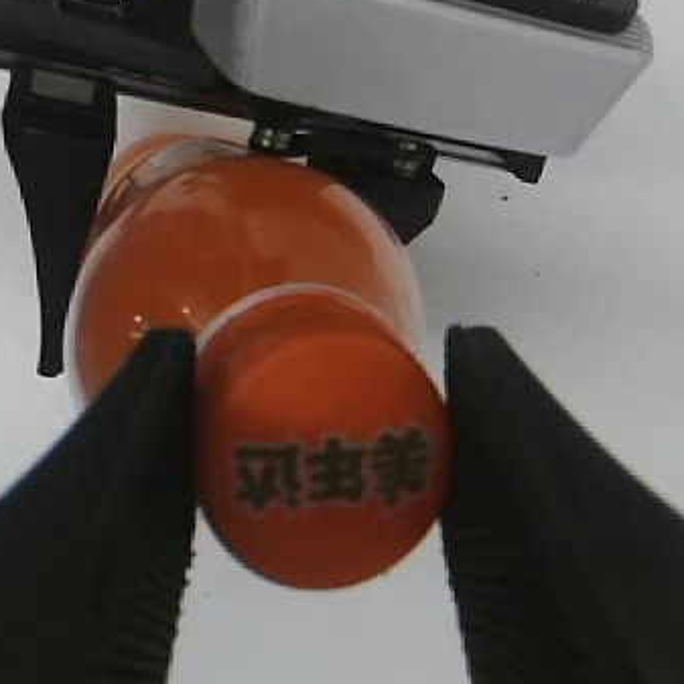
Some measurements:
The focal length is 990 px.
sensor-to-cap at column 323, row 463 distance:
107 millimeters
